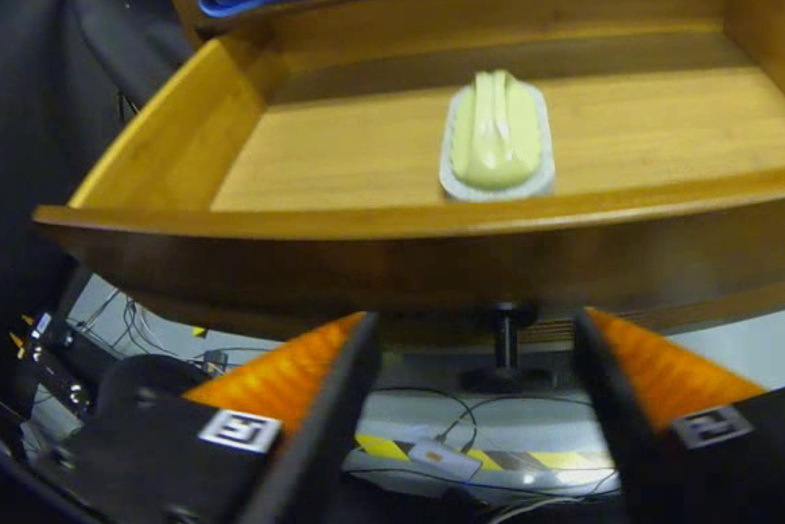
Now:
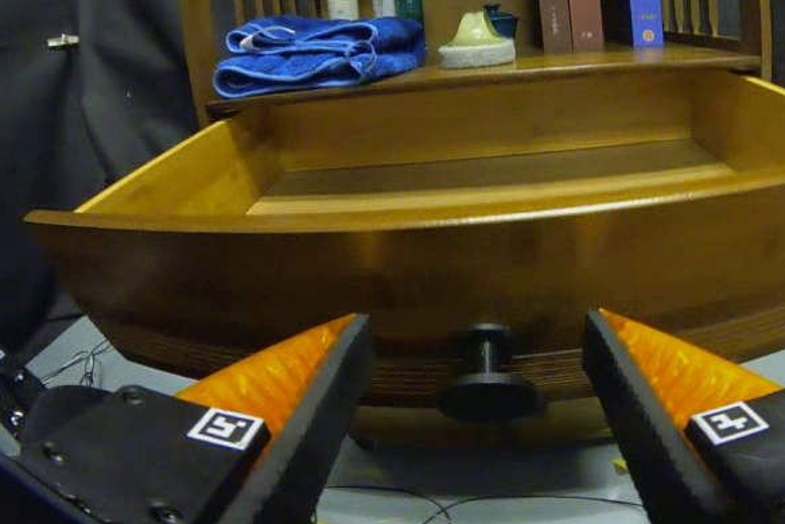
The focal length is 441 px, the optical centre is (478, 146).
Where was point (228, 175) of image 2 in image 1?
[229, 97]
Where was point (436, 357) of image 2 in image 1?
[455, 320]
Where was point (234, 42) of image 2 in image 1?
out of view
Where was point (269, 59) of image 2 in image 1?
out of view
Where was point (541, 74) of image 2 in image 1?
out of view
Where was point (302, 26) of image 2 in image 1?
out of view
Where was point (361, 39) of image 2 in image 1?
out of view
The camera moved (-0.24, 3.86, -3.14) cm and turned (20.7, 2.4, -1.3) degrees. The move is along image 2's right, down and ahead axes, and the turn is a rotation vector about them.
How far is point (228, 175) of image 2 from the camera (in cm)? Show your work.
Same point in image 1: (229, 97)
Lens distortion: too large to triangulate
Depth by eye ≈ 37.5 cm
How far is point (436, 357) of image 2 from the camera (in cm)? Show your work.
Same point in image 1: (455, 320)
Lens distortion: too large to triangulate
Depth by eye ≈ 15.4 cm
